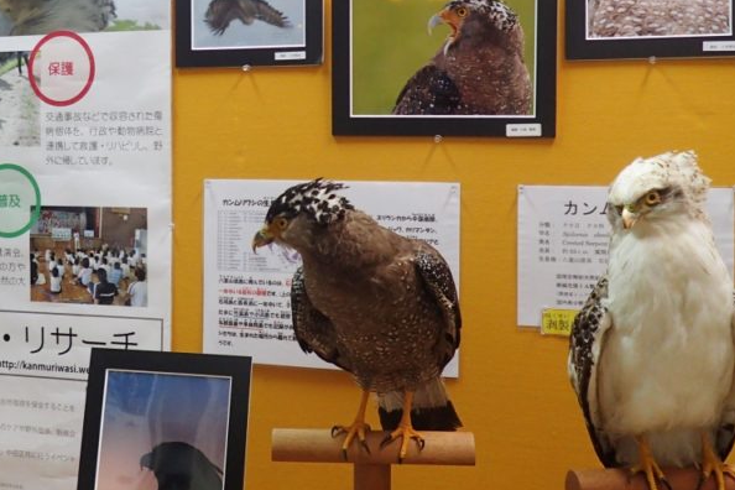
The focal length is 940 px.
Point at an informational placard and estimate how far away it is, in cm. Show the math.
Position in the image: (271, 269)
Endpoints: (203, 297), (460, 196)
Span in the image = √((460 - 203)² + (297 - 196)²) = 276 px
Real span ≈ 47.8 cm
Distance = focal length · real span / span in the image = 940 · 47.8 / 276 = 162.8 cm
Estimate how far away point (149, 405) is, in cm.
135.0
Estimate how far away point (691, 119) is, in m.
1.47
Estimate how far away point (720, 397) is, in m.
1.15
